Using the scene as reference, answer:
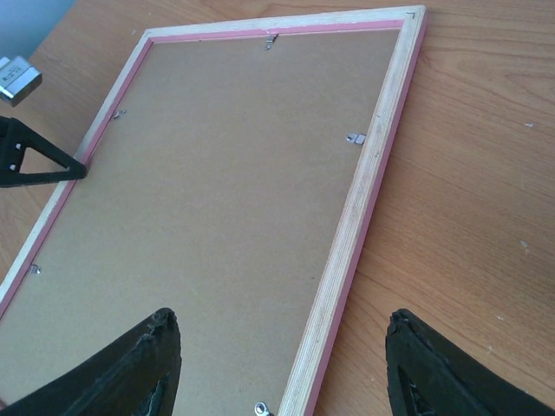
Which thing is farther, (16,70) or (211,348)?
(16,70)

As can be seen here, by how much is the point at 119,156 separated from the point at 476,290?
36.4 cm

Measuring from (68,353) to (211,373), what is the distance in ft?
0.52

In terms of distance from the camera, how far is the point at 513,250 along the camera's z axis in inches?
8.08

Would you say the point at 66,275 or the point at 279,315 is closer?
the point at 279,315

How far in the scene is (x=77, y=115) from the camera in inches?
17.97

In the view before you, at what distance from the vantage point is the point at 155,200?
1.092ft

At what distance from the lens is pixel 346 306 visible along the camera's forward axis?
0.764 feet

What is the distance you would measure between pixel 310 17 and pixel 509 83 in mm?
187

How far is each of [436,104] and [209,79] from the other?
0.758 feet

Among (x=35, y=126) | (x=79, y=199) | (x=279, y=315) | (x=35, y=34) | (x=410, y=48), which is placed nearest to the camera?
(x=279, y=315)

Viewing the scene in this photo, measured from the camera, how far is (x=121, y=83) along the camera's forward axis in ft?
1.41

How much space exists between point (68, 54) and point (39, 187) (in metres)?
0.24

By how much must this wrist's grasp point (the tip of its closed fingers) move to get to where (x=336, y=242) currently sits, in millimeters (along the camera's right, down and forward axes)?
(40, -8, 141)

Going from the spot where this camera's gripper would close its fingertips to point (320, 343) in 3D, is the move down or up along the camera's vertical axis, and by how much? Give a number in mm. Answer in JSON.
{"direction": "down", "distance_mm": 55}

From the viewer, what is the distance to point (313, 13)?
1.132ft

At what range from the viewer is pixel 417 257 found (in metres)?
0.23

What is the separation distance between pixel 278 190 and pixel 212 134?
0.10m

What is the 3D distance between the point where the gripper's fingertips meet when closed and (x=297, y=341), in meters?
0.15

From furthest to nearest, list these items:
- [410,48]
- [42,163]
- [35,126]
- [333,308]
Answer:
[35,126] → [42,163] → [410,48] → [333,308]

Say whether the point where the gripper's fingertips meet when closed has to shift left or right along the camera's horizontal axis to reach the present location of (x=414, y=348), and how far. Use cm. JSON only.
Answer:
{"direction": "right", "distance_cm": 2.8}

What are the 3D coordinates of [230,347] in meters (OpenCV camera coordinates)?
(-0.035, 0.106, 0.254)

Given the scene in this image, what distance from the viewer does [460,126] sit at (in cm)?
24.4

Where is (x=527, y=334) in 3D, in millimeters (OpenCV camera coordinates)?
(141, 72, 189)

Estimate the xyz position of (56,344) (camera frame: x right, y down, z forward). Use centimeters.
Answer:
(-21.1, 13.2, 32.1)

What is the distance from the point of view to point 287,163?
0.29m
